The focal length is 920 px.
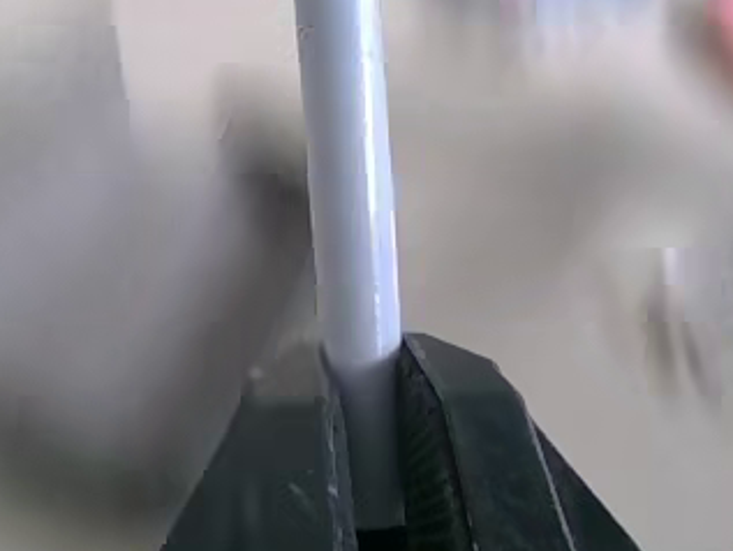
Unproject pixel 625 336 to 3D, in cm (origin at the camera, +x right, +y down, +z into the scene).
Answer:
(9.8, 2.4, 35.6)

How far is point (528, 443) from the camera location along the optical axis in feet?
0.237

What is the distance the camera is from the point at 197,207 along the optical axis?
0.314 metres

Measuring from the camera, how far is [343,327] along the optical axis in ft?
0.296

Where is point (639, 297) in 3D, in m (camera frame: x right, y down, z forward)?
(0.109, 0.009, 0.378)

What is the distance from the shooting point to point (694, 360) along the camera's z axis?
0.362 m

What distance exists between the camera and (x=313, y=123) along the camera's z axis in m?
0.094

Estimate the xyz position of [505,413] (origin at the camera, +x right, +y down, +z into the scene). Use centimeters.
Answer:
(1.1, 1.1, 7.6)

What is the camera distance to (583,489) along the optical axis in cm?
7.0

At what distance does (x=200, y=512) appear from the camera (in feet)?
0.219

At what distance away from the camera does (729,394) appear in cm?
35.5

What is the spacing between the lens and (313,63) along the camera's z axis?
0.305 ft
